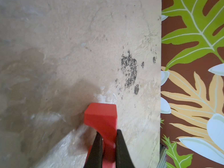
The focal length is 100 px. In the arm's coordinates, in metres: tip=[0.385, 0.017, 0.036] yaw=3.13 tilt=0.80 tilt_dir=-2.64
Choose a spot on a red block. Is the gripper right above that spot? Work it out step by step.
Red block: pixel (102, 122)
Spot straight below the gripper: (89, 124)
Gap right in the picture ≈ -0.007 m (measured in the arm's xy plane; from this camera angle, the point appears right of the landing spot)
Gap up in the picture ≈ 0.018 m
Picture right, in the arm's axes = (cos(yaw), sin(yaw)) = (cos(3.13), sin(3.13)) = (-1.000, 0.012)
Picture up, in the arm's axes = (-sin(yaw), cos(yaw)) = (-0.012, -1.000)
Move = gap right · picture right + gap up · picture up = -0.007 · (-1.000, 0.012) + 0.018 · (-0.012, -1.000) = (0.007, -0.018) m
Goal = tip + move = (0.385, 0.017) + (0.007, -0.018) = (0.392, -0.001) m
Distance to move = √(0.007² + (-0.018)²) = 0.019 m
Lined up (within 0.02 m)? 0.019 < 0.02, so yes
